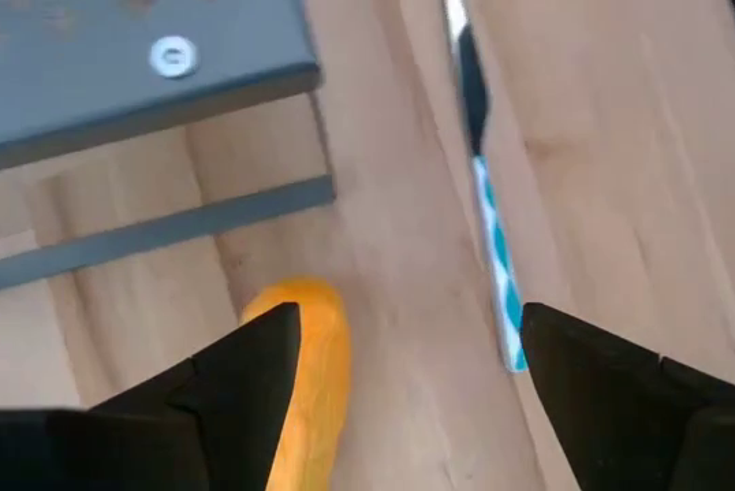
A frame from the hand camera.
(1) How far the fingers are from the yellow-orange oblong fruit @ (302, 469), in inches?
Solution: 4.8 inches
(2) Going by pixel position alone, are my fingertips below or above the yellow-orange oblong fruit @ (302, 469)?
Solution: above
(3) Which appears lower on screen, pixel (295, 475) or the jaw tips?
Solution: pixel (295, 475)
